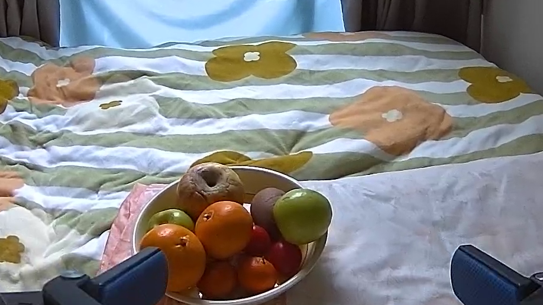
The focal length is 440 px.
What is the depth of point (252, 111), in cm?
105.9
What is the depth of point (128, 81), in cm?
116.2
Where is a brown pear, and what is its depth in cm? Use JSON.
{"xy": [210, 187], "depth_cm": 45.5}
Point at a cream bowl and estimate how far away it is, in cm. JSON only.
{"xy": [300, 272], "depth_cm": 38.5}
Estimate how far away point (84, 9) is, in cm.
152.1
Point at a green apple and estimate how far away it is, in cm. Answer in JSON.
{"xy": [303, 214], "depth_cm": 40.8}
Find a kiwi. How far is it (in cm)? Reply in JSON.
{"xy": [266, 205], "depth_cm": 45.1}
